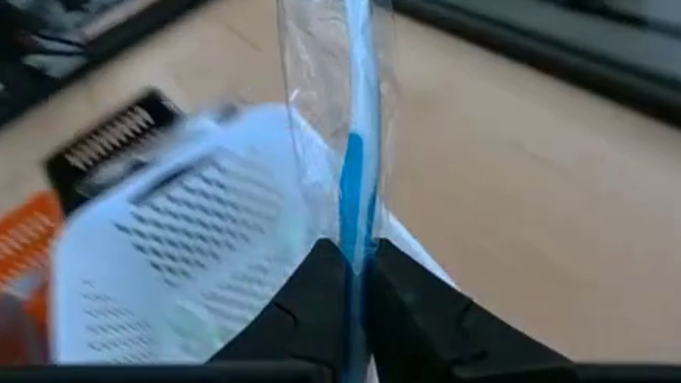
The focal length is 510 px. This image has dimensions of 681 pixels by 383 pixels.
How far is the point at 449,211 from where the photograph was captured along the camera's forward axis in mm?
304

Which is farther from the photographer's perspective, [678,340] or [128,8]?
[128,8]

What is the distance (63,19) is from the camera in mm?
1942

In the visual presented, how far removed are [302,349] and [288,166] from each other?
9.73 inches

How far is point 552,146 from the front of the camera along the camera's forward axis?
315mm

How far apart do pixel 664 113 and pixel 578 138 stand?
0.147 ft

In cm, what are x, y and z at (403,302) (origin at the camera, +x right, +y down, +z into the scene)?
(0.9, 1.6, 7.6)

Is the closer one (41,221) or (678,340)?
(678,340)

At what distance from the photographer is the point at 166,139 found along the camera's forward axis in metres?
0.312

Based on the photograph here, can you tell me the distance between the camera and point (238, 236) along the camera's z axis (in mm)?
318

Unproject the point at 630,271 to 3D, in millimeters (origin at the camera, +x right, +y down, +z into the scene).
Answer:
(135, 37, 249)

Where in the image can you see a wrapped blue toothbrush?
(341, 77)

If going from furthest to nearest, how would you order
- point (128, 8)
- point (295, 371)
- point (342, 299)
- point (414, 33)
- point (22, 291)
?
point (128, 8) > point (414, 33) > point (22, 291) > point (342, 299) > point (295, 371)

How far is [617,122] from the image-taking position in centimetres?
31.1

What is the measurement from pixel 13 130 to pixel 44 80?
0.075 m

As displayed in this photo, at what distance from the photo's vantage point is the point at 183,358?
0.281 metres

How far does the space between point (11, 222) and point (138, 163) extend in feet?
0.347

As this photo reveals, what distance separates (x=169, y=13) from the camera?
63.8 centimetres
